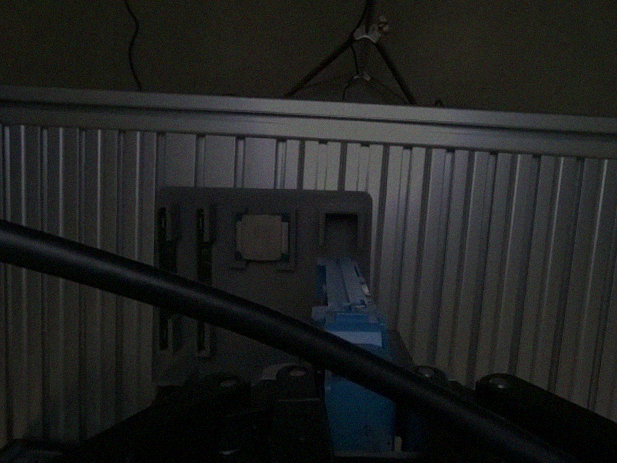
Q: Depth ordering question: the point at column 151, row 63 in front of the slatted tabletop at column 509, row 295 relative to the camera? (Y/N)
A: N
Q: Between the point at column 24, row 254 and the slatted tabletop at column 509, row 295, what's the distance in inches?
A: Looks like 16.0 in.
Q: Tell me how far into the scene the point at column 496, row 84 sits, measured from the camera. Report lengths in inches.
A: 47.8 in from the camera.
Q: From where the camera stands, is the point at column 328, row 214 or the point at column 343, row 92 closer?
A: That would be the point at column 328, row 214.
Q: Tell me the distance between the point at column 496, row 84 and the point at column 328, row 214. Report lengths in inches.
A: Estimated: 42.3 in.
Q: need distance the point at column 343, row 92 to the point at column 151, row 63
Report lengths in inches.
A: Estimated: 23.0 in.
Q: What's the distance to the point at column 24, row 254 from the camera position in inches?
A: Estimated at 2.7 in.
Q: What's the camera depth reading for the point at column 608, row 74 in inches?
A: I'd say 47.1 in.
